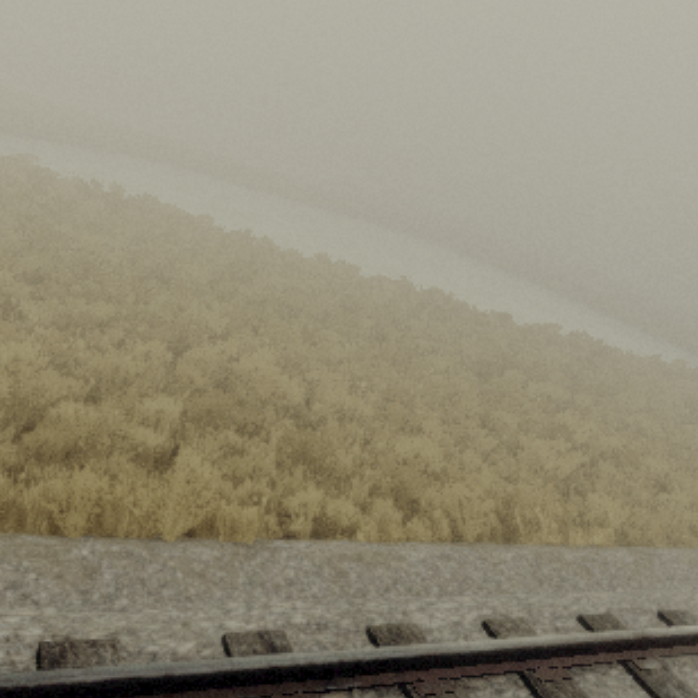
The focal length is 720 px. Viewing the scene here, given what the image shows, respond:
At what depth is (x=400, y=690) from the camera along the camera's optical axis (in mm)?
5228

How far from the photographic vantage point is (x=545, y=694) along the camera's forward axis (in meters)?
5.53

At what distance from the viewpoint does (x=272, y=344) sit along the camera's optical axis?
525 inches

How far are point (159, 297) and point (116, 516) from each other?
7137 mm

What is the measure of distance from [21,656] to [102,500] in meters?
2.33

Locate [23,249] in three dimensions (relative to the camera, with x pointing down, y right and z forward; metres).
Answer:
(-1.97, -6.02, 14.07)

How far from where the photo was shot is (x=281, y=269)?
1958cm

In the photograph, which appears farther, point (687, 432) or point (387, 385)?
point (687, 432)

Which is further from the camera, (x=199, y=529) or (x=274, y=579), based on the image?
(x=199, y=529)

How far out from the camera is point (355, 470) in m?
9.38

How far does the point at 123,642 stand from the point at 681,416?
52.7 feet

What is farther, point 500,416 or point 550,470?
point 500,416

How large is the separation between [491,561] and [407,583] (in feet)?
4.05

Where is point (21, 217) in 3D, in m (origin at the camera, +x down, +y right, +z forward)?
(-2.86, -6.82, 15.69)

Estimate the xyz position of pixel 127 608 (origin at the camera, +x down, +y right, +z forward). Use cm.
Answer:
(164, -142, 534)

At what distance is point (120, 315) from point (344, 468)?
15.3 ft

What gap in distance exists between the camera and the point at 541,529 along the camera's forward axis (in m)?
8.80

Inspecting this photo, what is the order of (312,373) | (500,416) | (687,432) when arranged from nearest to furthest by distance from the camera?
(312,373), (500,416), (687,432)

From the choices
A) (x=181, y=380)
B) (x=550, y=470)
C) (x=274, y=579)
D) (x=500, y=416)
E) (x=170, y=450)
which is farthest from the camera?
(x=500, y=416)

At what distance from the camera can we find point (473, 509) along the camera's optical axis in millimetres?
8854

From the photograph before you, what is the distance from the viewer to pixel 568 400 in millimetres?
17230

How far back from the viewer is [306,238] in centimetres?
3322
